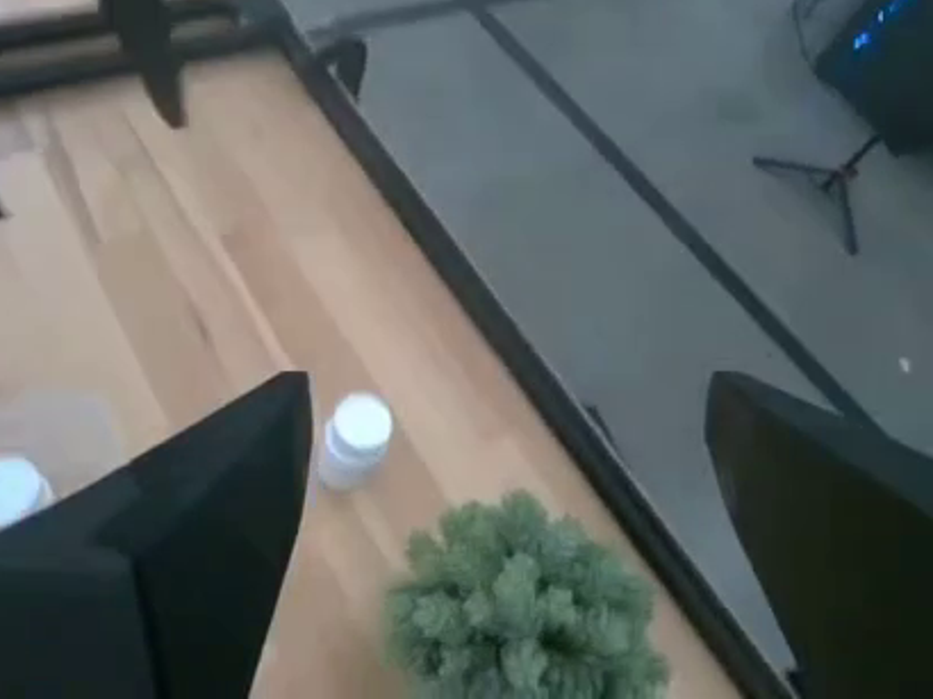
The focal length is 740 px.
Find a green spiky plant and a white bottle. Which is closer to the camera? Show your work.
Green spiky plant: at (519, 609), depth ≈ 34.3 cm
White bottle: at (358, 429), depth ≈ 44.4 cm
Depths: 34.3 < 44.4
Closer to the camera: green spiky plant
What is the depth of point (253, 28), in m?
0.70
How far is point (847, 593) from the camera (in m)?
0.07
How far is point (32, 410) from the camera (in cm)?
46.9
